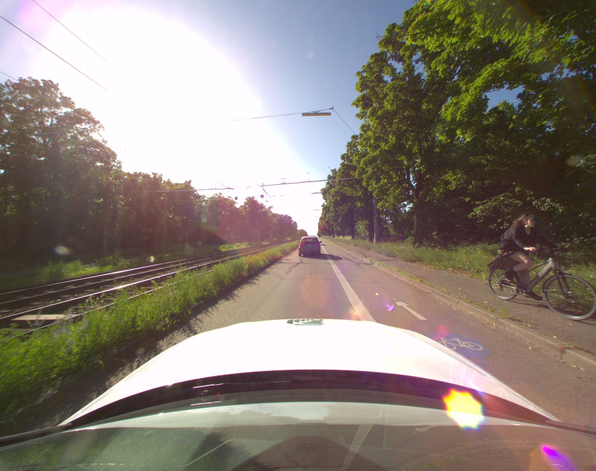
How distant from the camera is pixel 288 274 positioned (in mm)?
9028

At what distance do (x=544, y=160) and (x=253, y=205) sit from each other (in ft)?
205

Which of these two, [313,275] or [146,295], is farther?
[313,275]

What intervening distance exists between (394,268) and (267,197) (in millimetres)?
17370

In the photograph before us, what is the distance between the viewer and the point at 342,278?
7.90 meters

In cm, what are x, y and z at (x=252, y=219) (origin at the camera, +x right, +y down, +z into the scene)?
(-1478, -419, 6690)

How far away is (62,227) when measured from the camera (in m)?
19.5

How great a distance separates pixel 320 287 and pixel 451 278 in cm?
405

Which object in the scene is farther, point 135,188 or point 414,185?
point 135,188

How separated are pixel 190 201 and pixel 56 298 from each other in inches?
1280

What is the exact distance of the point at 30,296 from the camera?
23.6ft

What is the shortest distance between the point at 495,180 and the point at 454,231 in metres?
5.78

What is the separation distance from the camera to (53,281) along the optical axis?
28.6 ft

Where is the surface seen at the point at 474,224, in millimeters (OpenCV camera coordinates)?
(11597, -658, 14999)

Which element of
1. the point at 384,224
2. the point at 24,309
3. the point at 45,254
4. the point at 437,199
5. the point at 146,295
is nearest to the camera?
the point at 146,295

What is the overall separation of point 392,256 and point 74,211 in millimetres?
27687

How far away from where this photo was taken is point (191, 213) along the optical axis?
33.8 meters

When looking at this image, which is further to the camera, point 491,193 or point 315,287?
point 491,193

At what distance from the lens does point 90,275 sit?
9.96 m

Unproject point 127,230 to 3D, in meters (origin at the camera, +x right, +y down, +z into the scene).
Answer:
(-22.97, -0.48, 29.26)

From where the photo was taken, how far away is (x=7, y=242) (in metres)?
20.0

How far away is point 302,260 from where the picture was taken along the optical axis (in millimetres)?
14174

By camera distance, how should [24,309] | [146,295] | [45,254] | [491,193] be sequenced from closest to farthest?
[146,295]
[24,309]
[491,193]
[45,254]
